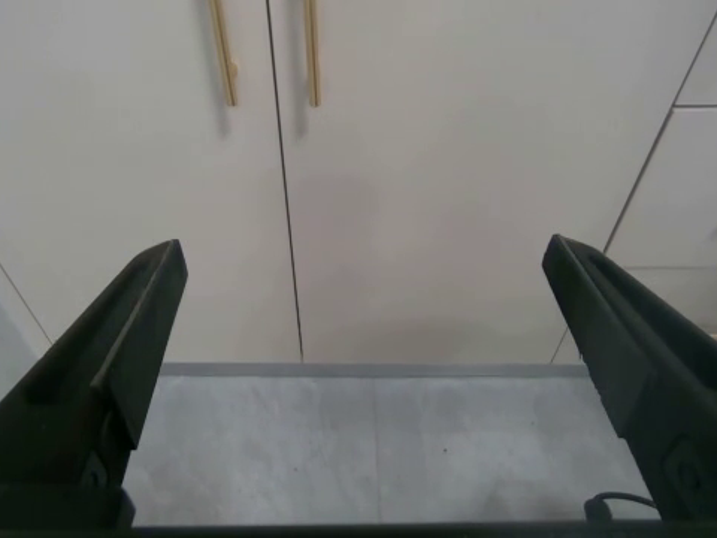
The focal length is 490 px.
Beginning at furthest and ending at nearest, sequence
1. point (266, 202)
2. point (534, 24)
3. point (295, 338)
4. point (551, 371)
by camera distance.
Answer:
point (551, 371), point (295, 338), point (266, 202), point (534, 24)

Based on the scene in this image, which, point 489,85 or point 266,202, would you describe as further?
point 266,202

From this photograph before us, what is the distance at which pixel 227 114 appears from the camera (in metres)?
0.508

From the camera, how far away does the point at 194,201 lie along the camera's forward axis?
579mm

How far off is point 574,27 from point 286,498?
2.358 ft

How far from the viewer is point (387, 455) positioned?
798 mm

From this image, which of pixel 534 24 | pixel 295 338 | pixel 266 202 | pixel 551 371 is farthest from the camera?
pixel 551 371

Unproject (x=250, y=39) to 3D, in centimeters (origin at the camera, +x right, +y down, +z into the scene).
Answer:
(-10.4, -21.8, 45.8)

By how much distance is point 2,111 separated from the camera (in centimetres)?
49.6

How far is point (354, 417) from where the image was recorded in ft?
2.757

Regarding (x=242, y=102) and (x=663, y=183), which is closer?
(x=242, y=102)

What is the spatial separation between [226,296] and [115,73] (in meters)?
0.323

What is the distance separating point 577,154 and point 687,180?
0.468 feet

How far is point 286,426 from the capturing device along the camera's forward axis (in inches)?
32.53

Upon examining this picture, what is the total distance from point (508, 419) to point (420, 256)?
384mm

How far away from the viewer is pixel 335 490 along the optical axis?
75.6 cm

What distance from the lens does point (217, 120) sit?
511 millimetres

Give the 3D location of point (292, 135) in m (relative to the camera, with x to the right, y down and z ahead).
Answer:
(-0.074, -0.145, 0.526)

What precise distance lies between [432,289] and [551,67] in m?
0.316

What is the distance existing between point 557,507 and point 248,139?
0.698m

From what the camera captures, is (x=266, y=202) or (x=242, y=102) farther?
(x=266, y=202)

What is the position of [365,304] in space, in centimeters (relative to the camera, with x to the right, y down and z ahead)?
(0.7, 5.1, 71.1)

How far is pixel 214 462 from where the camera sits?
0.781 m
